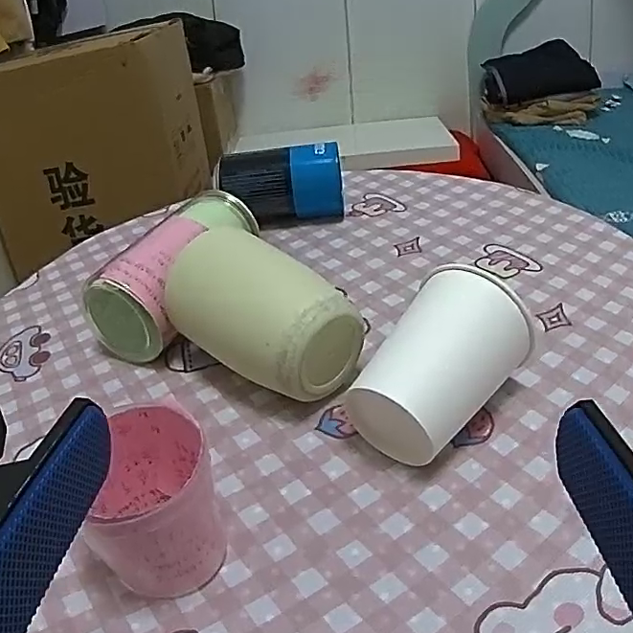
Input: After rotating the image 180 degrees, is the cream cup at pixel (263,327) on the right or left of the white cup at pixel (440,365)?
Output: Right.
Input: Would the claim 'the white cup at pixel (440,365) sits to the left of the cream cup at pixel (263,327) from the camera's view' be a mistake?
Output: Yes.
